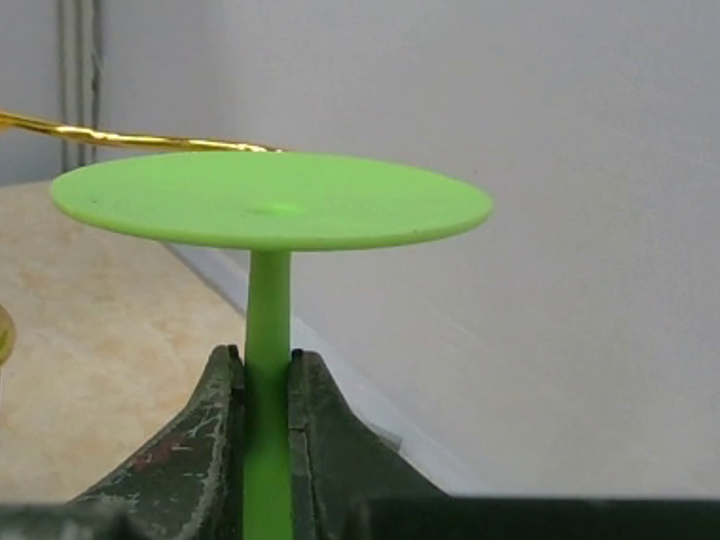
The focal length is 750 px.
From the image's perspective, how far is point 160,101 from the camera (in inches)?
28.71

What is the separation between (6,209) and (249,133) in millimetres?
280

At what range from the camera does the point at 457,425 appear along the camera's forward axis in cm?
49.4

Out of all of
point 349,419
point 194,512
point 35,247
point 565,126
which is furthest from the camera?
point 35,247

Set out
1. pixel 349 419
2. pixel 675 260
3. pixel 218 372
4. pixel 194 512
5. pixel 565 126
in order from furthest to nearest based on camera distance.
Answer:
1. pixel 565 126
2. pixel 675 260
3. pixel 218 372
4. pixel 349 419
5. pixel 194 512

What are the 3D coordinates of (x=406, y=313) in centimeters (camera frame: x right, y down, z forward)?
(3.1, 3.0, 51.5)

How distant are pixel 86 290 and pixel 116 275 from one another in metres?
0.036

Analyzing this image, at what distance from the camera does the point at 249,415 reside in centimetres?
10.6

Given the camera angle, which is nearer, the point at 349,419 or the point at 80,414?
the point at 349,419

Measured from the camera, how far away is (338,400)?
115 mm

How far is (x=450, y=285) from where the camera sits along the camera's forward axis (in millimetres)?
480

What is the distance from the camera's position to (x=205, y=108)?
66.6cm

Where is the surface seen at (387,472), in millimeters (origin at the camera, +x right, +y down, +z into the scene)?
(3, 24, 87)

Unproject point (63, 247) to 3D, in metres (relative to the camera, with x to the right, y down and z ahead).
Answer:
(-0.274, -0.021, 0.666)

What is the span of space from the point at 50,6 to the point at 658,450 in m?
0.728

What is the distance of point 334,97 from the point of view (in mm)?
532

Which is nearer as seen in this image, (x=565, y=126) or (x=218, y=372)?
(x=218, y=372)

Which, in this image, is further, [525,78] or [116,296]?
[116,296]

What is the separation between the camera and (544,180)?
16.17 inches

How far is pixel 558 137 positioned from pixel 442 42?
3.83 inches

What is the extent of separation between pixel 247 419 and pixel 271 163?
59 millimetres

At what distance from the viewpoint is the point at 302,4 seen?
53.7cm
